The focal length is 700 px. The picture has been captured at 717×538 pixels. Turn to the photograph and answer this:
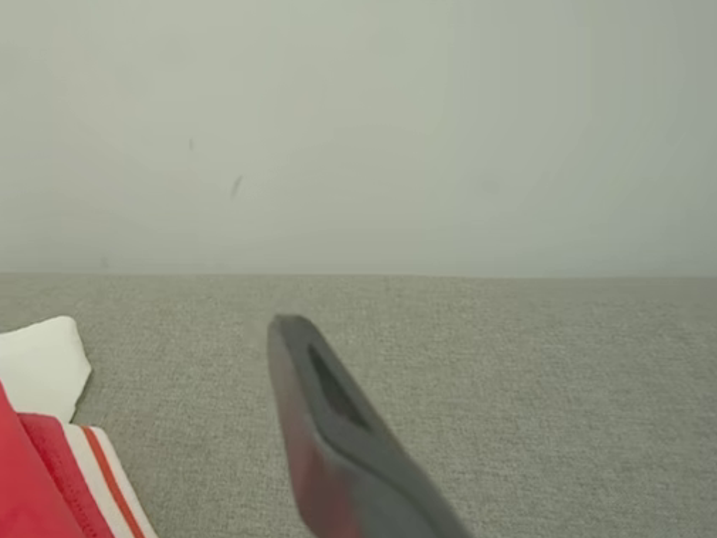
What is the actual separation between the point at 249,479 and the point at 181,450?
29mm

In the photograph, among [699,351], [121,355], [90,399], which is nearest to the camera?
[90,399]

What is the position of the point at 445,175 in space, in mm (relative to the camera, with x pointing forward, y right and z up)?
(521, 57, 65)

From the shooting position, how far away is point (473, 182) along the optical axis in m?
0.523

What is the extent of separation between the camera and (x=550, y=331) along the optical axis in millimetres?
349

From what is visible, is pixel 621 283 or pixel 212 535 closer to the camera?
pixel 212 535

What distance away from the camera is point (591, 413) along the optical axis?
0.294 meters

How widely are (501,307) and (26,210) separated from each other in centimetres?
37.1

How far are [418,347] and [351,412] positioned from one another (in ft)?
0.777

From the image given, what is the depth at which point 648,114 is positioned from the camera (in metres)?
0.504

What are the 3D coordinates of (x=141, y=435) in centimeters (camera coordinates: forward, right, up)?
(25.9, -8.2, -6.5)

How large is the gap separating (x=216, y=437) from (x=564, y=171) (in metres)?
0.345

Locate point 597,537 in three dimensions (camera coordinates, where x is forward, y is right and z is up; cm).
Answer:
(24.0, 7.0, -8.2)

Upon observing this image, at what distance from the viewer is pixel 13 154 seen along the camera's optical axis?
19.66 inches

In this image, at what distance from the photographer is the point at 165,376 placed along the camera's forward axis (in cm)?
29.4

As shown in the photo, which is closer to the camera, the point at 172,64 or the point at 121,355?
the point at 121,355

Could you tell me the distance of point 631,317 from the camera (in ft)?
1.206

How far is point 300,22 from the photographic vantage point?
0.466 meters

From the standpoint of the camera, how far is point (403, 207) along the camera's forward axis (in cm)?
53.1

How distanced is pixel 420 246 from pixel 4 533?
0.407m

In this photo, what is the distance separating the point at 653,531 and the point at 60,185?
17.36 inches

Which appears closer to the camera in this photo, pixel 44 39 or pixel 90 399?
pixel 90 399

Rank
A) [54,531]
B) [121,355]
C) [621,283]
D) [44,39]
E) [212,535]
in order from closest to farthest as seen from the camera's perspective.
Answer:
[54,531] → [212,535] → [121,355] → [621,283] → [44,39]
